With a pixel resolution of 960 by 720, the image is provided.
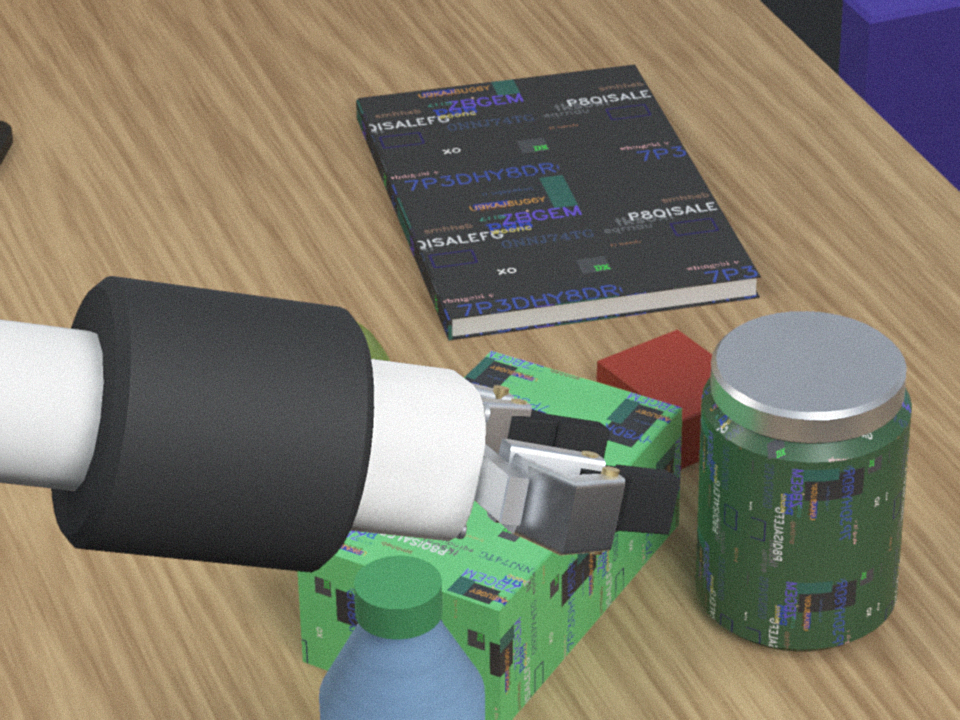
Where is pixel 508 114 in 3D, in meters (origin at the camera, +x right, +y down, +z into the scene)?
(0.015, -0.131, 1.608)

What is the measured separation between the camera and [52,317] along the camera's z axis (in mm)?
1469

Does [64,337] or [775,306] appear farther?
[775,306]

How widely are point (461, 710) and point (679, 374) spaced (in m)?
0.364

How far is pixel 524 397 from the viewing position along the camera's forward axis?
1.293 m

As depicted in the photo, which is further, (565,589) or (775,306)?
(775,306)

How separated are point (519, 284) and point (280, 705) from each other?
31.6cm

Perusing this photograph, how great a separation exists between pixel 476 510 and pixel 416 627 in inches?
8.11

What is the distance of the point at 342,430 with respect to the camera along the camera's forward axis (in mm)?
756

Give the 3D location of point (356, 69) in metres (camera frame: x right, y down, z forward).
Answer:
(-0.069, -0.162, 1.680)

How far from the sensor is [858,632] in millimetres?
1241

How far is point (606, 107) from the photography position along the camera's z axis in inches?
63.51

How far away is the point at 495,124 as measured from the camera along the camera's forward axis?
159.9 cm

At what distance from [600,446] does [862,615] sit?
1.388ft

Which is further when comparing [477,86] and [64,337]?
[477,86]

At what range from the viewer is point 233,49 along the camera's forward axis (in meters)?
1.702

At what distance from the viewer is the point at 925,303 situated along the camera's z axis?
1.469 metres
